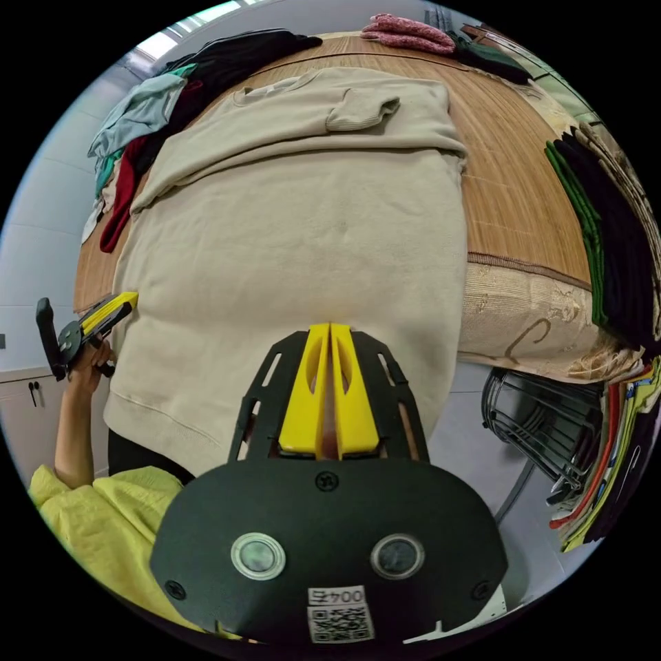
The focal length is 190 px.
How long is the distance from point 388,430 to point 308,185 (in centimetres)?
23.8

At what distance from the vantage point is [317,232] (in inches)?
6.94

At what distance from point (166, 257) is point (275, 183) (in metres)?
0.208

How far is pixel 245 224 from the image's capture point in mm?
194

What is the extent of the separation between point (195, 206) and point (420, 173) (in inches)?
12.22

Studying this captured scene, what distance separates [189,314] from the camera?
22.4 cm

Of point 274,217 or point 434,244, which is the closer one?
point 434,244

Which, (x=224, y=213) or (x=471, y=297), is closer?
(x=471, y=297)

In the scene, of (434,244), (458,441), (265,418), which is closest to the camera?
(265,418)

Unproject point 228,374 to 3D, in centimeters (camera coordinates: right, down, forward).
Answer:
(-12.3, 5.0, 21.6)

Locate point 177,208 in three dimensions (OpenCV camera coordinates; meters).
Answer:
(-0.261, -0.218, 0.228)

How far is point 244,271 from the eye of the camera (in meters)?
0.195

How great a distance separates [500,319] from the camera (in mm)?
156

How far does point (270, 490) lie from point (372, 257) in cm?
17.6

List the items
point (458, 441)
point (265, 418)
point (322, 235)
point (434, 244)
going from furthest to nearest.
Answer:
point (458, 441) > point (322, 235) > point (434, 244) > point (265, 418)

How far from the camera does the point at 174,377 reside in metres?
0.233

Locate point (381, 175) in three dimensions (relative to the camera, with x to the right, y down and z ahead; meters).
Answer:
(0.057, -0.171, 0.161)

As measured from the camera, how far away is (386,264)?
160 mm

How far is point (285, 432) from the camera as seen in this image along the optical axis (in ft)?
0.206

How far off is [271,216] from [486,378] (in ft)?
3.120

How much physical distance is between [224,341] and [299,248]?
142mm

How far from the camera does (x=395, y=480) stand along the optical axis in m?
0.043
